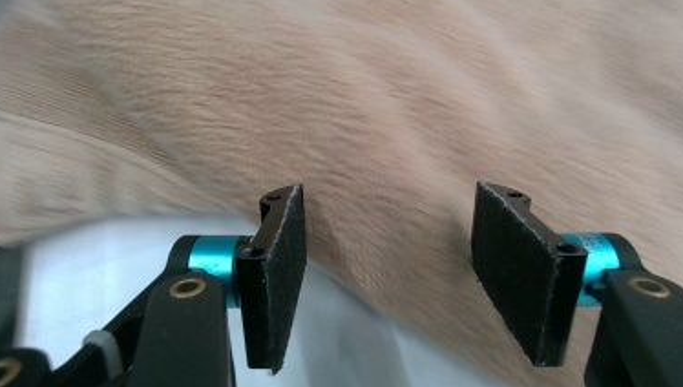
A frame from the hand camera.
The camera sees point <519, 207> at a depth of 84 mm.
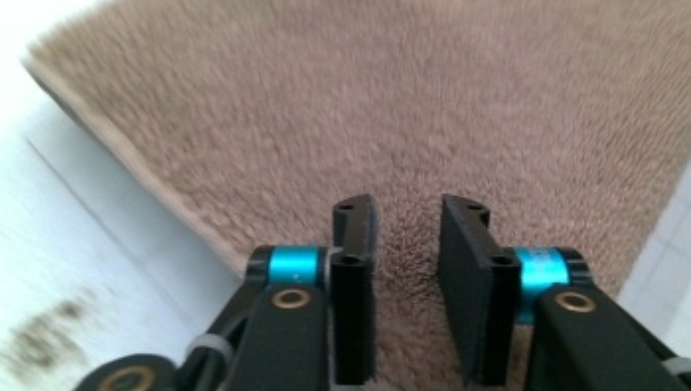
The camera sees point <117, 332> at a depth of 120 mm.
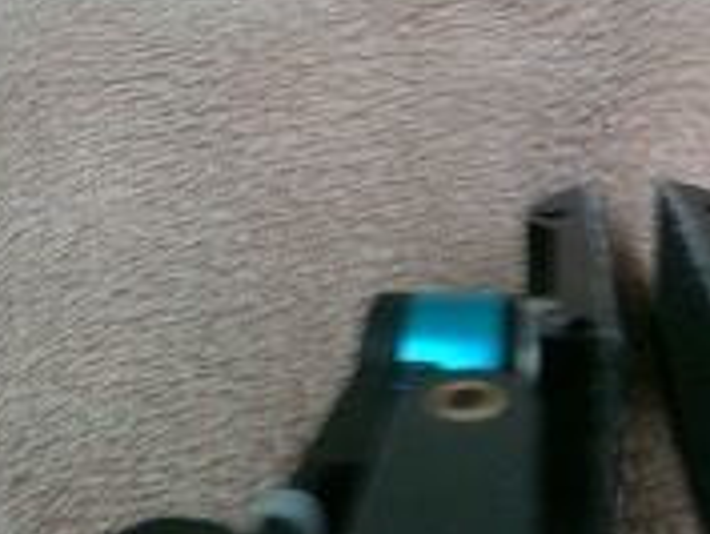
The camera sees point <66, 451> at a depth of 127 mm.
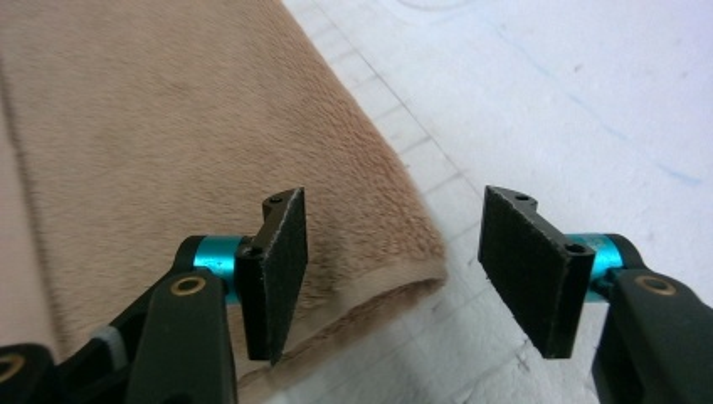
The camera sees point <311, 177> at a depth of 131 mm.
